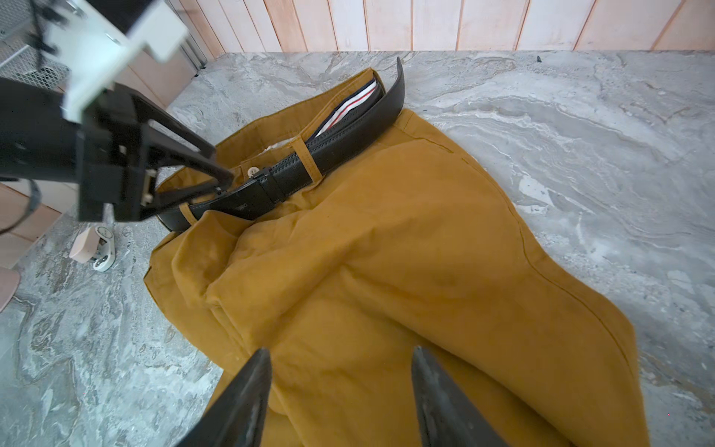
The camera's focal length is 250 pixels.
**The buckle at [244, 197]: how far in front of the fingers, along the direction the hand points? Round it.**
19 centimetres

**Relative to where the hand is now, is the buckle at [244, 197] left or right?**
left

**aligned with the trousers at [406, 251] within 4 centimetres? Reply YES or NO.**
NO

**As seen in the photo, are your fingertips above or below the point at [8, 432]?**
above

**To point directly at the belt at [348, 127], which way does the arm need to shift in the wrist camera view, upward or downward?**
up

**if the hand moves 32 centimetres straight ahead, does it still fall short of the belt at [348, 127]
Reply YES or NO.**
NO

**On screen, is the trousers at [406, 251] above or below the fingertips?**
above

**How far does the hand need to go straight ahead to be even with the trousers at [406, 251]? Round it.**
11 centimetres

